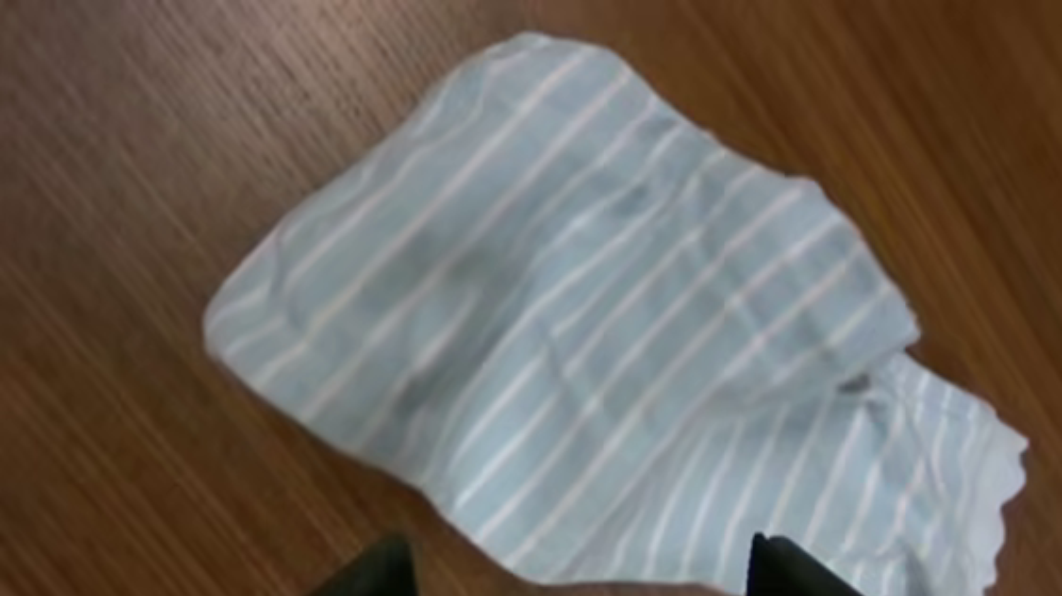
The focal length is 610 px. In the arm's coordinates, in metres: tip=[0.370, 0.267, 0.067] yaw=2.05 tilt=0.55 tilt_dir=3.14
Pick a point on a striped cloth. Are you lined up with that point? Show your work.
Striped cloth: pixel (572, 314)
Spot straight below the gripper: (537, 495)
Gap right in the image ≈ 0.007 m
Gap up in the image ≈ 0.042 m
Image right, in the arm's axes = (cos(yaw), sin(yaw)) = (cos(2.05), sin(2.05)) = (-0.461, 0.887)
Image up, in the arm's axes = (-sin(yaw), cos(yaw)) = (-0.887, -0.461)
Move = gap right · image right + gap up · image up = 0.007 · (-0.461, 0.887) + 0.042 · (-0.887, -0.461) = (-0.040, -0.013) m
Goal = tip + move = (0.370, 0.267) + (-0.040, -0.013) = (0.330, 0.254) m
Distance to move = √((-0.040)² + (-0.013)²) = 0.042 m
Lined up (within 0.02 m)? 0.042 ≥ 0.02, so no
